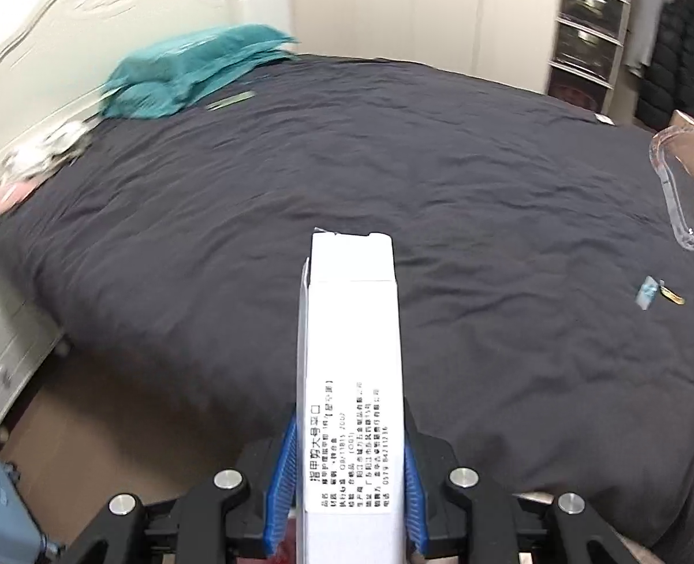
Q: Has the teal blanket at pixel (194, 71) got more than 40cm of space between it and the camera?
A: Yes.
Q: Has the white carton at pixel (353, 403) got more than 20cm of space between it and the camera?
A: No.
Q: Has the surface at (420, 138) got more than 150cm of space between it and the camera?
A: No.
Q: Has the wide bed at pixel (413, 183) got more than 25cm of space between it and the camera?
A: Yes.
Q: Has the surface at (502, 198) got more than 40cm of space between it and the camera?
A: Yes.
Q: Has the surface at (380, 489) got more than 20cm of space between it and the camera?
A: No.
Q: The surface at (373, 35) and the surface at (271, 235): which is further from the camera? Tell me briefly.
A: The farther one is the surface at (373, 35).
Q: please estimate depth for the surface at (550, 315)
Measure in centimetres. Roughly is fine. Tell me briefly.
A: Around 33cm.
